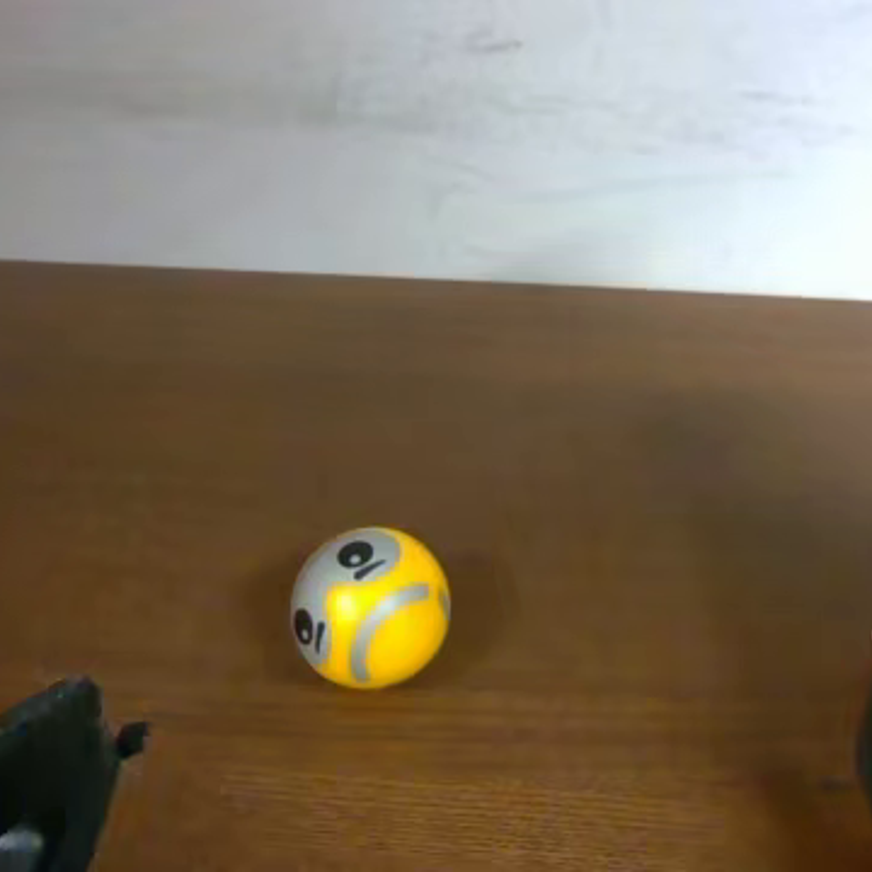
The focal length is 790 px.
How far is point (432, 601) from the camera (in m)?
0.288
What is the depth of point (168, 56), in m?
0.549
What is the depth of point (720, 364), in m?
0.519
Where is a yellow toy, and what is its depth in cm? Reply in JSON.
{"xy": [371, 592], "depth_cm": 27.4}
